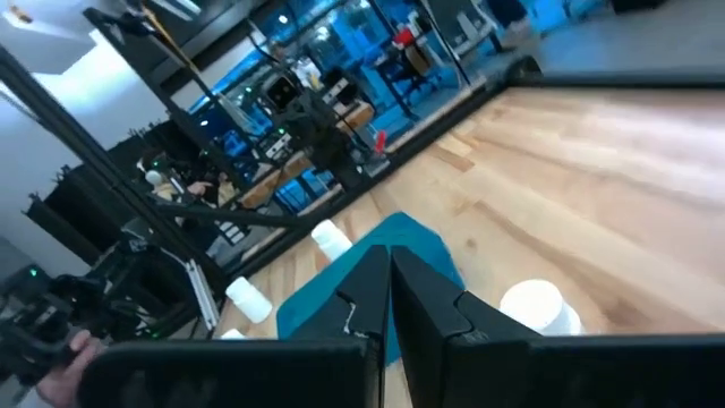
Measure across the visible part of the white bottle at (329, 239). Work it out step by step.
Physical size ≈ 4.1 cm
Endpoints: (319, 248), (341, 230)
Size in the image = sqrt((341 - 319)^2 + (248 - 230)^2) = 28 px
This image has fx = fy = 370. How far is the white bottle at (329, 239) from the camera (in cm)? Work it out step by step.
Depth = focal length * physical size / size in the image = 370 * 4.1 / 28 = 54.2 cm
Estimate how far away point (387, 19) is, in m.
3.951
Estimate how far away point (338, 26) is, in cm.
402.8
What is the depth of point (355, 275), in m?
0.082
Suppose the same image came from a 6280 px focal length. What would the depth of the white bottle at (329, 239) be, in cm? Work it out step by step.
Depth = focal length * physical size / size in the image = 6280 * 4.1 / 28 = 919.6 cm
